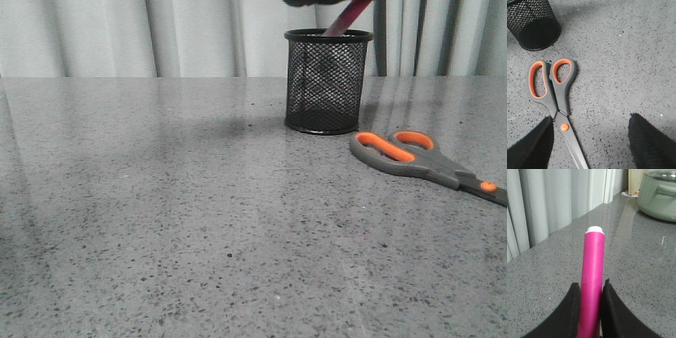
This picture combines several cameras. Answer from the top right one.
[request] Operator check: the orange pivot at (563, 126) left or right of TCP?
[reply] Looks like left.
